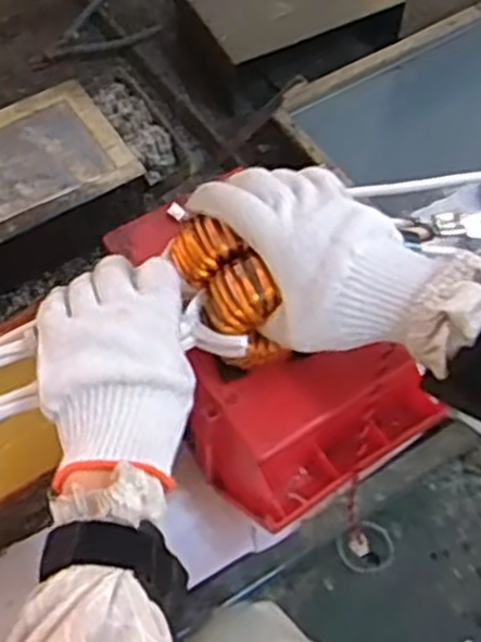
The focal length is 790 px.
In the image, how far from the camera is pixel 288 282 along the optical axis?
1.526ft

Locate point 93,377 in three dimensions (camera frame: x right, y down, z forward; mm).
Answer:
(-81, 29, 440)

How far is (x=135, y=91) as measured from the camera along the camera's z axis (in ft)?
2.362

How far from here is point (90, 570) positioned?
383 millimetres

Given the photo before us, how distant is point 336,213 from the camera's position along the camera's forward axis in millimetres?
474

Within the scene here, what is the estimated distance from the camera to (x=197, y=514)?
618 millimetres

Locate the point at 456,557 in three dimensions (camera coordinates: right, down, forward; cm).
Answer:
(35.3, 38.0, 147.9)

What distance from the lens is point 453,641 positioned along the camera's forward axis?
1.430 m

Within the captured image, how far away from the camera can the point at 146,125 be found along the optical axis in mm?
698

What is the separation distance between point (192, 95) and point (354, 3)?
20.4cm

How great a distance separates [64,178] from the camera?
26.29 inches

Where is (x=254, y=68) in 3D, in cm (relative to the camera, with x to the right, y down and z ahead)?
(1.7, -28.3, 86.2)

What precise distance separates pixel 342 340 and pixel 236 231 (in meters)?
0.089

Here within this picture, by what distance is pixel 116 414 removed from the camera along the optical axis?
0.436 meters

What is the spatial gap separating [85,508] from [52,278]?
343mm

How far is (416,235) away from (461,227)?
45 millimetres
